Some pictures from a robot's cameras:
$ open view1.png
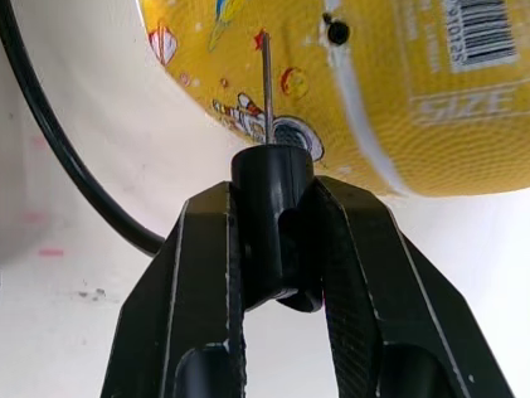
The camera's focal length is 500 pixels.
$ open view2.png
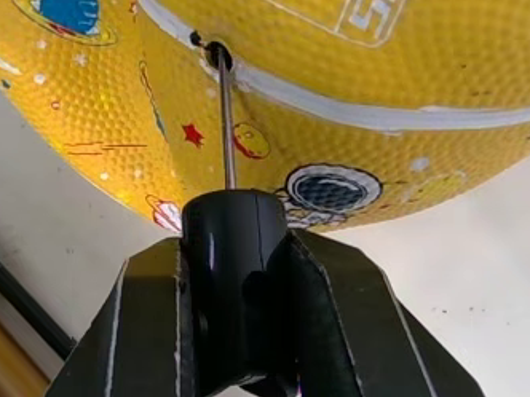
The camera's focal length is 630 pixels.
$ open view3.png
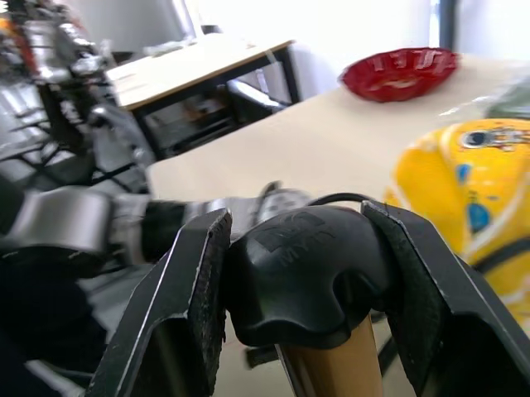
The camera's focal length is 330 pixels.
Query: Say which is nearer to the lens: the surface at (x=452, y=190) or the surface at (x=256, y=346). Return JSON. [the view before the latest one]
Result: {"answer": "surface at (x=256, y=346)"}
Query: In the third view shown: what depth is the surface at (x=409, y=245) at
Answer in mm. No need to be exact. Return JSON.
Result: {"answer_mm": 68}
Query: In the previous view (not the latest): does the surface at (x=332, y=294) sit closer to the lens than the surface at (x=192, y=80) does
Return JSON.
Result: {"answer": true}
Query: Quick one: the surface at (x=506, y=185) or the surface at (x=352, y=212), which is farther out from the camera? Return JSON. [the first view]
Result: {"answer": "surface at (x=506, y=185)"}
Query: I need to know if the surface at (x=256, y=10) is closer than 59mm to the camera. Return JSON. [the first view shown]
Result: {"answer": false}
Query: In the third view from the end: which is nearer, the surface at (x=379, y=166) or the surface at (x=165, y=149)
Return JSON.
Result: {"answer": "surface at (x=379, y=166)"}
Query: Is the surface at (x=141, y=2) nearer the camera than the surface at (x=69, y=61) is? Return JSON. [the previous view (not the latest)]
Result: {"answer": true}
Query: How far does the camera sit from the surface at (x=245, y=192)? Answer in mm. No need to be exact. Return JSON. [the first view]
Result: {"answer_mm": 97}
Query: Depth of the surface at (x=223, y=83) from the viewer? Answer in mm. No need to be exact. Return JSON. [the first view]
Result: {"answer_mm": 153}
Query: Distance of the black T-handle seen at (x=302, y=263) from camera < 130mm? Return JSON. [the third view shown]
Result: {"answer": true}
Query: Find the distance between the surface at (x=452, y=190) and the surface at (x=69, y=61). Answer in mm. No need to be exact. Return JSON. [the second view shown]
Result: {"answer_mm": 92}
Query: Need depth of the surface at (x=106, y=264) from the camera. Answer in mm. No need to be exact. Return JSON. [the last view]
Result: {"answer_mm": 282}
